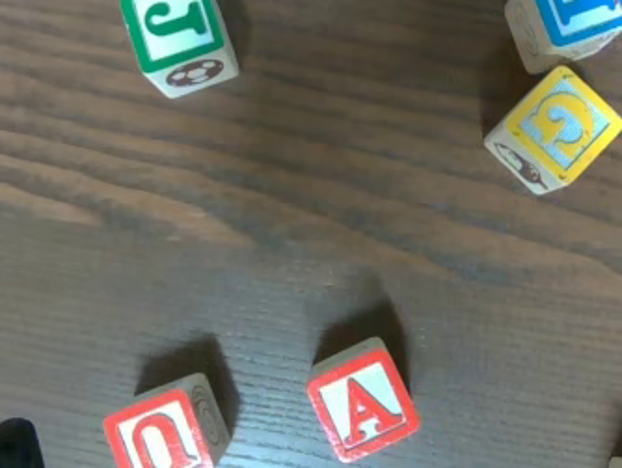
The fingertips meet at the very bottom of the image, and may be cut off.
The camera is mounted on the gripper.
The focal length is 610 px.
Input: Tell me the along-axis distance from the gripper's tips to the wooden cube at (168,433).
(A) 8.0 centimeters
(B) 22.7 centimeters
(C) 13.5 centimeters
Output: (A)
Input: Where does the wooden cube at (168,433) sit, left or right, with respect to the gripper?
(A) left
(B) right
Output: (A)
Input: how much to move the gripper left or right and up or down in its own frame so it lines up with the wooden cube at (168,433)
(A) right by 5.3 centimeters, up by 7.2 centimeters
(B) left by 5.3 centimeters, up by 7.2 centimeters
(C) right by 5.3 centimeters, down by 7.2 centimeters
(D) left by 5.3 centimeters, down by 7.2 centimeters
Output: (D)
